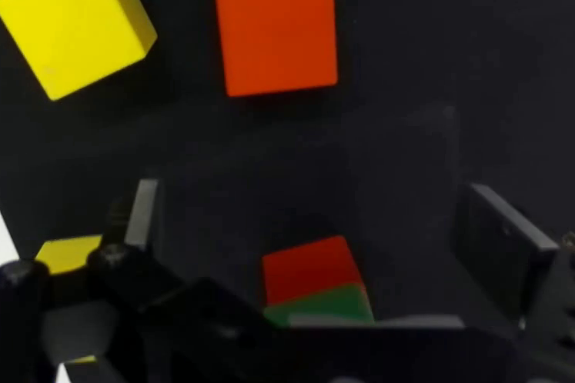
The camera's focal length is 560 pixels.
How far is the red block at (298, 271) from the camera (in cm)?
30.5
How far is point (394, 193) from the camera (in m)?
0.32
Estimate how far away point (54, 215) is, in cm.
33.4
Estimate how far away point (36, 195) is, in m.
0.33
